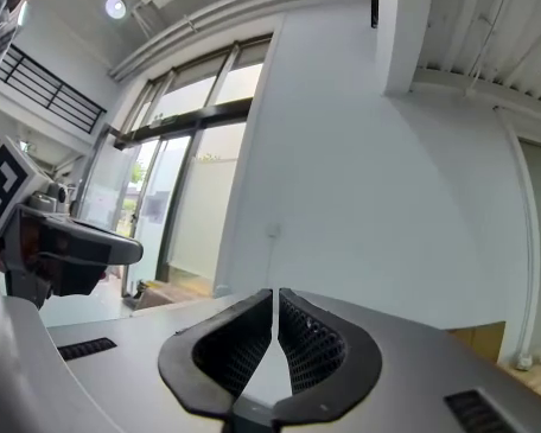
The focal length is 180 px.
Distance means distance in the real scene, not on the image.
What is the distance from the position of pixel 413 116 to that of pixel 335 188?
2.700 feet

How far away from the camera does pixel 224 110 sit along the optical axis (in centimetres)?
189.2

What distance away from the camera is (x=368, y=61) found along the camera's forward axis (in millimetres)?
1159

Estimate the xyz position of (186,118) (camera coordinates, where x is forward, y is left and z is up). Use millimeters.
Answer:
(2139, 1166, 1346)

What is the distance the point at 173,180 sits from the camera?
204.5 centimetres

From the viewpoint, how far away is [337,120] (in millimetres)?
1157

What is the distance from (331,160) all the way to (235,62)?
8.708 ft

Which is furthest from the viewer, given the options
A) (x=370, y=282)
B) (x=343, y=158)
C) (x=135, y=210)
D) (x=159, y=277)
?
(x=135, y=210)

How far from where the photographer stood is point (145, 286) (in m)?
1.330

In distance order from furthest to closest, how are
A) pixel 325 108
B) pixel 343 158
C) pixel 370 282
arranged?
pixel 325 108 → pixel 343 158 → pixel 370 282

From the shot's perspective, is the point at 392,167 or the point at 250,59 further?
the point at 250,59

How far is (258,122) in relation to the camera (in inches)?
54.94

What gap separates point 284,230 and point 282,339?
3.419 ft

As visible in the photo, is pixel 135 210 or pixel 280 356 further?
pixel 135 210

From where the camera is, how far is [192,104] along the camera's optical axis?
91.22 inches

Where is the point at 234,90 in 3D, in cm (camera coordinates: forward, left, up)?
(206.0, 49.4, 168.3)

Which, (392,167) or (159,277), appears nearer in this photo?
(392,167)

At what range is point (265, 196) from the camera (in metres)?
1.233

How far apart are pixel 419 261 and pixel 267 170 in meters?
1.133

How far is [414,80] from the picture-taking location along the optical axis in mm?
905

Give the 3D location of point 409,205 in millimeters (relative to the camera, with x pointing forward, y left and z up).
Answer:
(903, -824, 51)

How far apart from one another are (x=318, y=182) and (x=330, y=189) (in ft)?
0.298

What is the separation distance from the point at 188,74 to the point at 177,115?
4.696 ft
